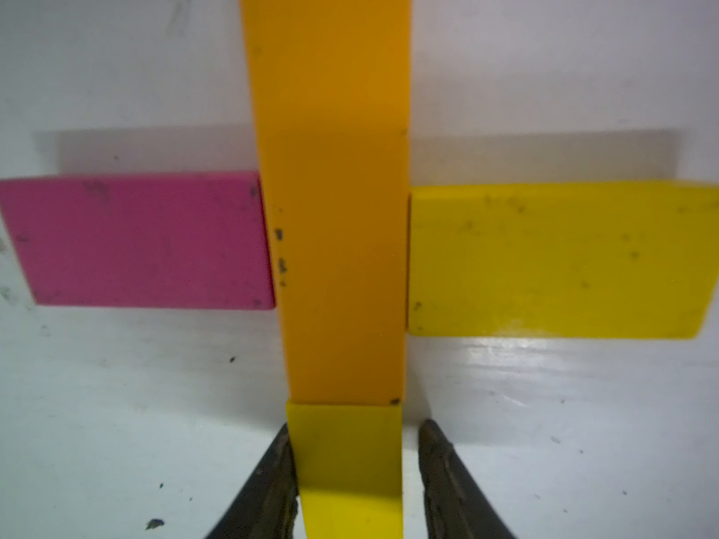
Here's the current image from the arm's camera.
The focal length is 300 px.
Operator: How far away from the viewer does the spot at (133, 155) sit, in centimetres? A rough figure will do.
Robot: Maybe 7 cm.
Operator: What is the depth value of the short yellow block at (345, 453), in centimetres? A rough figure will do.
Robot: I'd say 8 cm.
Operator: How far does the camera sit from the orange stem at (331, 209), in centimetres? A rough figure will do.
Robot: Its depth is about 6 cm.
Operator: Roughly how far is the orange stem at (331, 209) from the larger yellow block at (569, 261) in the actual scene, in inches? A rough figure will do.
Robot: approx 2 in
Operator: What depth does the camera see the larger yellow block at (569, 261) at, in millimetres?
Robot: Around 61 mm.
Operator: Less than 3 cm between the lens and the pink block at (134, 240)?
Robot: no
